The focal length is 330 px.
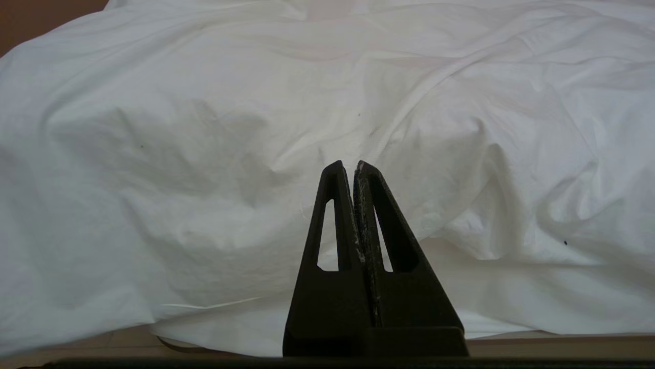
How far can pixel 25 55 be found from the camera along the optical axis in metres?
0.33

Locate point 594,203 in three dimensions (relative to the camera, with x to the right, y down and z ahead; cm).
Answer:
(23.4, 1.5, 28.7)

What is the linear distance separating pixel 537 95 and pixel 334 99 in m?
0.19

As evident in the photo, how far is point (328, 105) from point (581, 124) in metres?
0.23

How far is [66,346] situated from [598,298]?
573 millimetres

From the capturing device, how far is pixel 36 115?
300mm

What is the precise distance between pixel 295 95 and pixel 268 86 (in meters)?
0.03

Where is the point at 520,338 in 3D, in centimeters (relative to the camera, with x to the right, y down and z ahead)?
(22.9, 18.2, 39.2)

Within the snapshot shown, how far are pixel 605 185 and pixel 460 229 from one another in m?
0.13

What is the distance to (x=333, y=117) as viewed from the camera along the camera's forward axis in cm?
31.9

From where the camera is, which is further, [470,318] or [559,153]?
[470,318]

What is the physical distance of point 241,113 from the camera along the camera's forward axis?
1.035ft

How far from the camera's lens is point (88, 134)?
1.015ft

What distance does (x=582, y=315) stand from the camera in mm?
369

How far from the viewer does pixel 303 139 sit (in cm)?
31.0

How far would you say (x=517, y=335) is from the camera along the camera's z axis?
0.39 m

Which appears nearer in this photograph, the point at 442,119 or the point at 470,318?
the point at 442,119

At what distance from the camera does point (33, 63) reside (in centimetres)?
32.7

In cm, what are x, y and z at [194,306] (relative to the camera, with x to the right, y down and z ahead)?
(-14.6, 13.1, 35.6)

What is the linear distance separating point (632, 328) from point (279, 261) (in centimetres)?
40.2
